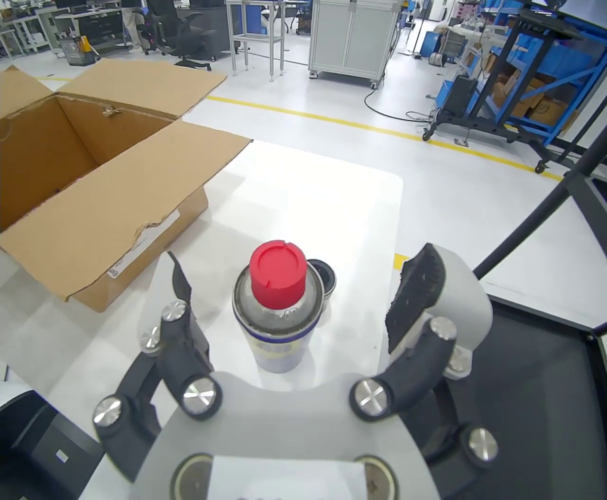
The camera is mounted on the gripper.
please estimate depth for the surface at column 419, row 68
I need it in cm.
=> approx. 367.3 centimetres
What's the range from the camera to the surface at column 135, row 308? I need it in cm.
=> approx. 30.0 centimetres
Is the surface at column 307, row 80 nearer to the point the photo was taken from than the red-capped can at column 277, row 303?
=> no
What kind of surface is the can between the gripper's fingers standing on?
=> A white tabletop
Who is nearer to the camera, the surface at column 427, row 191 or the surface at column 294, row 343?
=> the surface at column 294, row 343
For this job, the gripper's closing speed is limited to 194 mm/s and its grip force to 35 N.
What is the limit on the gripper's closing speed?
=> The closing speed is limited to 194 mm/s.
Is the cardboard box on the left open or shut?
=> Open
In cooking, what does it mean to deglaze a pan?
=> It means adding liquid to a hot pan to loosen the browned bits stuck to the bottom.
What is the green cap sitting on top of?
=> The cap is red, not green; it's on a can
